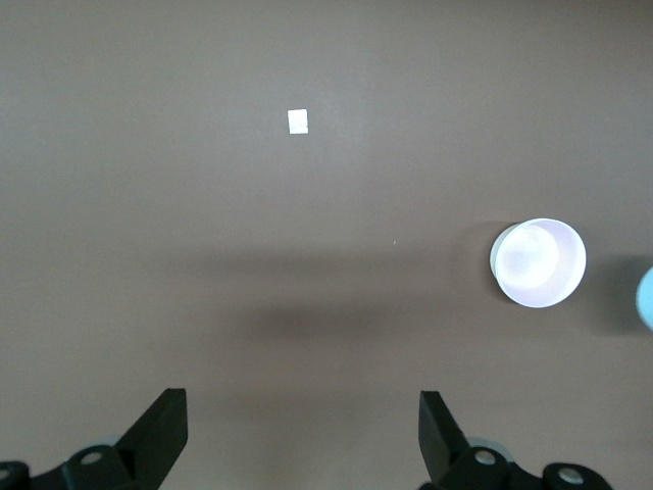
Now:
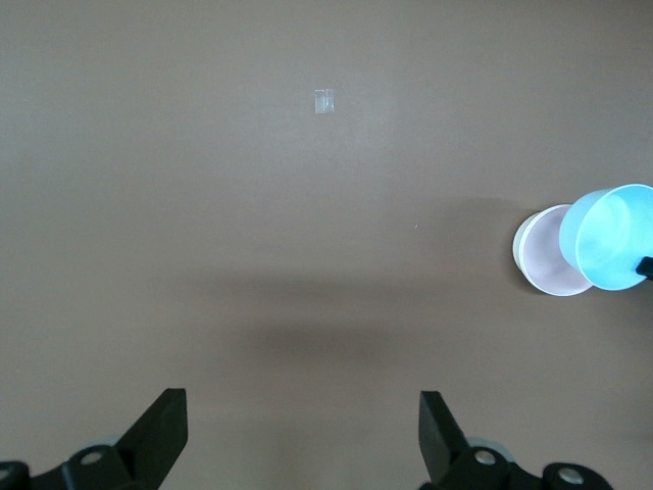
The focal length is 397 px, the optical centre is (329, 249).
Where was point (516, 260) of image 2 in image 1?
[493, 270]
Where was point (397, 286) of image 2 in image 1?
[377, 300]
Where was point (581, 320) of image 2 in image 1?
[556, 325]
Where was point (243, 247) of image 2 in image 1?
[224, 268]
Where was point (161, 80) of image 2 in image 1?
[133, 105]
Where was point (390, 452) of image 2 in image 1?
[376, 459]
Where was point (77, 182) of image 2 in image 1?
[53, 210]
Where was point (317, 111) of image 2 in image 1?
[292, 132]
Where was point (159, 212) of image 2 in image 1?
[138, 237]
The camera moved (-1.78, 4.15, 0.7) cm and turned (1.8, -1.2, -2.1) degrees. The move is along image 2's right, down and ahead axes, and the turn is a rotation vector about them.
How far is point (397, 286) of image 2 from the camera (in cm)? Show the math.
Match in image 1: (377, 300)
Lens distortion: small
Without the rotation = (377, 300) rotated by (-1.8, 1.2, 2.1) degrees = (384, 315)
Disparity in y = 315 − 286 = 29 px
Pixels from centre = 315 − 249 = 66 px
Depth = (focal length × move down − pixels from centre × move ahead) / disparity = (397 × 4.15 − 66 × 0.7) / 29 = (1647.55 − 46.2) / 29 = 1601.35 / 29 = 55.2 cm
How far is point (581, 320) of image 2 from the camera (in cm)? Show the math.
Match in image 1: (556, 325)
Lens distortion: small
Without the rotation = (556, 325) rotated by (-1.8, 1.2, 2.1) degrees = (566, 348)
Disparity in y = 348 − 320 = 28 px
Pixels from centre = 348 − 249 = 99 px
Depth = (focal length × move down − pixels from centre × move ahead) / disparity = (397 × 4.15 − 99 × 0.7) / 28 = (1647.55 − 69.3) / 28 = 1578.25 / 28 = 56.4 cm
